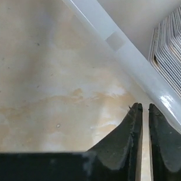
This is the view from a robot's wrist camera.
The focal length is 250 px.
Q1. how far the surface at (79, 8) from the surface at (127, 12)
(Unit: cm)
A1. 9.1 cm

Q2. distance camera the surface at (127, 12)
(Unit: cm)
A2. 18.7 cm

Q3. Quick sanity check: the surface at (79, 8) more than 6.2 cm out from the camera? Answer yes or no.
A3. yes

